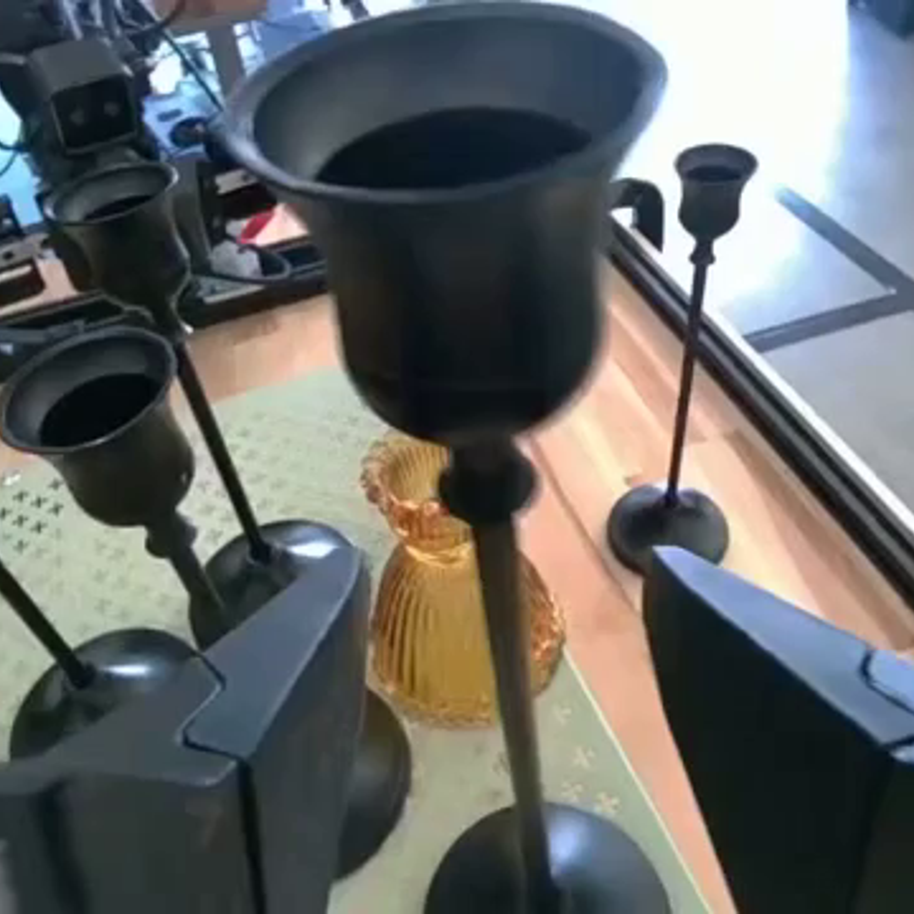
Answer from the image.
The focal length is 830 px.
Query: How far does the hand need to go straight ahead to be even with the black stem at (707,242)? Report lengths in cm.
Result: 24.9
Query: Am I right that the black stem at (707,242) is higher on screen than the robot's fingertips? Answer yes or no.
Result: Yes.
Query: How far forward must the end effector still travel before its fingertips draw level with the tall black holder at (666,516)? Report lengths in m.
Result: 0.338
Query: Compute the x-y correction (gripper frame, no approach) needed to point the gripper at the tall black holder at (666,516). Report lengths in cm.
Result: 11.5 right and 14.7 down
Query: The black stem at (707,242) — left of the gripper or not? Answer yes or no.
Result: No.
